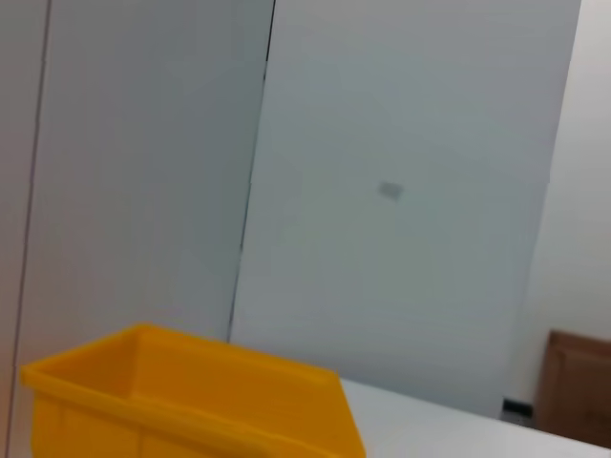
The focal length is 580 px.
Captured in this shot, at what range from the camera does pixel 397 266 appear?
2.695 ft

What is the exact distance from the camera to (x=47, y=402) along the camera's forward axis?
0.387 meters

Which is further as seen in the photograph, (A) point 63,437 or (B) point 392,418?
(B) point 392,418

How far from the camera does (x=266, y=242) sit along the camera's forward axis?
0.845 m

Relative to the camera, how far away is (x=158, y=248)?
2.058ft

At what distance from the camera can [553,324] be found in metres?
2.517

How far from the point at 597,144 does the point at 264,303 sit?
1965mm

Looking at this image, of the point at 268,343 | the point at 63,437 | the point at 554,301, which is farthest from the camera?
the point at 554,301

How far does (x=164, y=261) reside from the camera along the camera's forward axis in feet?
2.118

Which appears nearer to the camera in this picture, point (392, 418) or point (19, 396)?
point (19, 396)

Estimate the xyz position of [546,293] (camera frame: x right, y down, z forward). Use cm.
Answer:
(105.9, 26.4, 250.8)

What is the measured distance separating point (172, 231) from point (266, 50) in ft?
1.028

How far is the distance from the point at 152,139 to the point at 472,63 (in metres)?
0.449

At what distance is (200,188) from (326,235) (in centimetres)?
21.7

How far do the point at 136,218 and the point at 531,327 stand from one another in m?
2.315

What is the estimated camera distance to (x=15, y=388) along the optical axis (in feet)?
1.529

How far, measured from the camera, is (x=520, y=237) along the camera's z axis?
0.794 metres

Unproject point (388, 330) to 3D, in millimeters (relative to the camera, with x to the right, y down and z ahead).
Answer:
(127, 141, 832)

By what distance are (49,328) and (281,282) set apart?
1.321 feet

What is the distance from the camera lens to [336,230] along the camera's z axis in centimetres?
82.9

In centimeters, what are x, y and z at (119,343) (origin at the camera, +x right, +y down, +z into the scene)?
(-14.7, 9.1, 48.0)

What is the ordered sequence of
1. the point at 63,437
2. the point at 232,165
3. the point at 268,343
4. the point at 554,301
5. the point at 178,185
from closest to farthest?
the point at 63,437
the point at 178,185
the point at 232,165
the point at 268,343
the point at 554,301

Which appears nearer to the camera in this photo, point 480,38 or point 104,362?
point 104,362
